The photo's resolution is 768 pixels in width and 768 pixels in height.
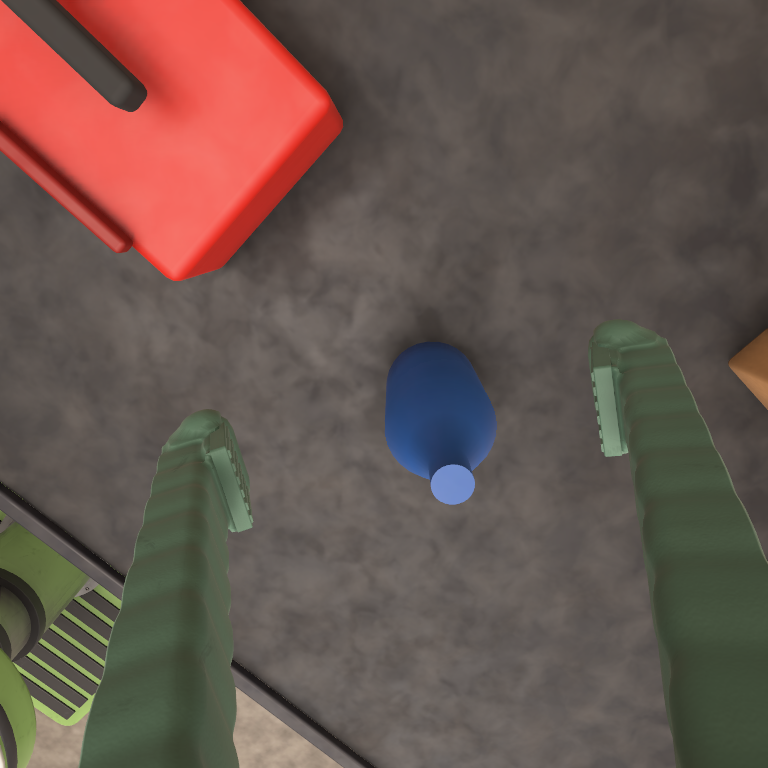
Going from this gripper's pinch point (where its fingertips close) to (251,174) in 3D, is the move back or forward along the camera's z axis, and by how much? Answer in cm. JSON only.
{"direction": "forward", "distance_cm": 17.4}

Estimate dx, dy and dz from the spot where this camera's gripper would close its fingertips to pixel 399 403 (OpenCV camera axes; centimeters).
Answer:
(0.1, 0.4, 21.1)

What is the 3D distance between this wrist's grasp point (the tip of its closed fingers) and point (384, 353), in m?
0.34

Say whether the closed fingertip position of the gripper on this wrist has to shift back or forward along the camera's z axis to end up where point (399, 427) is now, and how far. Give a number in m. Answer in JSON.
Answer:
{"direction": "forward", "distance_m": 0.201}

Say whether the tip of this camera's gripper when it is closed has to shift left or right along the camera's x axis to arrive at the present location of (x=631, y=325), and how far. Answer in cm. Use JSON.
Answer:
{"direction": "right", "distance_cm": 7.8}

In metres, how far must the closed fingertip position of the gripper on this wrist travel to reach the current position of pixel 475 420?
0.20

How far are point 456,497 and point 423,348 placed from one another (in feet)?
0.66

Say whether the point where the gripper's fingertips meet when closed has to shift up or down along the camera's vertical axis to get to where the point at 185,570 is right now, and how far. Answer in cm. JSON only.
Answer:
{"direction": "down", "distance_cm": 3.0}

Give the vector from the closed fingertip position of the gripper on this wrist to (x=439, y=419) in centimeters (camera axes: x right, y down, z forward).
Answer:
(2.8, 1.4, 17.5)

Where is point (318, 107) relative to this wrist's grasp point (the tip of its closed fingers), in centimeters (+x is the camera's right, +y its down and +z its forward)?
(-5.6, -20.2, 16.2)

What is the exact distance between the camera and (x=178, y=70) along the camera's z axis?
389 mm

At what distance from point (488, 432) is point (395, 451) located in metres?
0.07

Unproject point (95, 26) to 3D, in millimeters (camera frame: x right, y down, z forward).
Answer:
(-192, -238, 383)

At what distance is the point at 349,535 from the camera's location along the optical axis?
0.62 m

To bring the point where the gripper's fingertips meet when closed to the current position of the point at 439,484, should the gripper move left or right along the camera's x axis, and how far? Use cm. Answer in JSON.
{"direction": "right", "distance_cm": 2.4}

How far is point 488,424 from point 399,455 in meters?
0.07

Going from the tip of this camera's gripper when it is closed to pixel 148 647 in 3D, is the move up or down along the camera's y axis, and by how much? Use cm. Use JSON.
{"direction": "down", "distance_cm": 3.7}

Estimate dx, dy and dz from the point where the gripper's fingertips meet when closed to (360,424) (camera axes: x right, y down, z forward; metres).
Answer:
(-0.035, 0.030, 0.355)

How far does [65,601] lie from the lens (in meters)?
0.92

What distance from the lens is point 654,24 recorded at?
48.2cm
